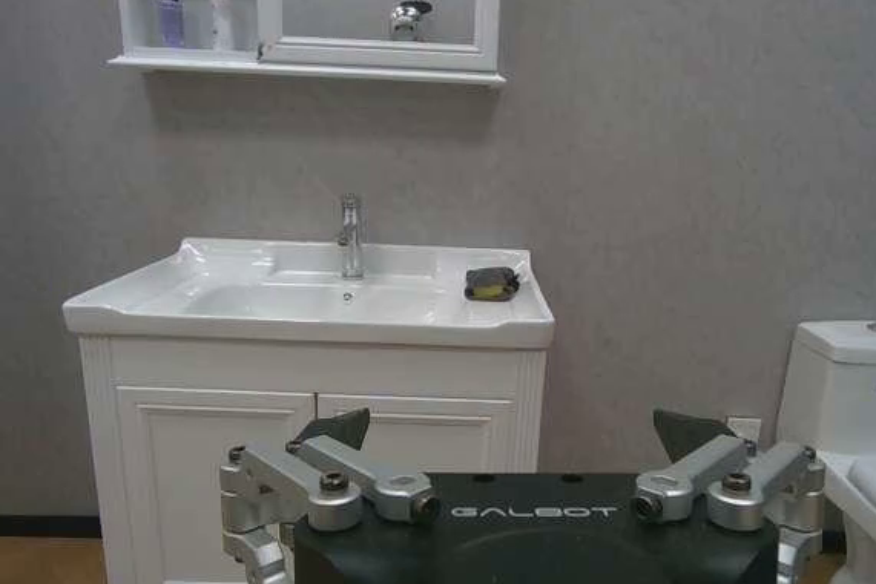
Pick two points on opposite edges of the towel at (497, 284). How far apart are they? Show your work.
Real size ≈ 11.2 cm
Opposite edges: (465, 284), (519, 284)
Apparent size = 519 − 465 = 54 px
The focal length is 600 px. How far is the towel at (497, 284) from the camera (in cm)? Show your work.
Depth = focal length × real size / apparent size = 600 × 11.2 / 54 = 124.4 cm
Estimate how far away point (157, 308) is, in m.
1.07
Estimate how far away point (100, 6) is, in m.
1.27
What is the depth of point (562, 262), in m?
1.44
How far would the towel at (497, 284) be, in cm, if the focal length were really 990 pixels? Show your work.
Depth = focal length × real size / apparent size = 990 × 11.2 / 54 = 205.3 cm
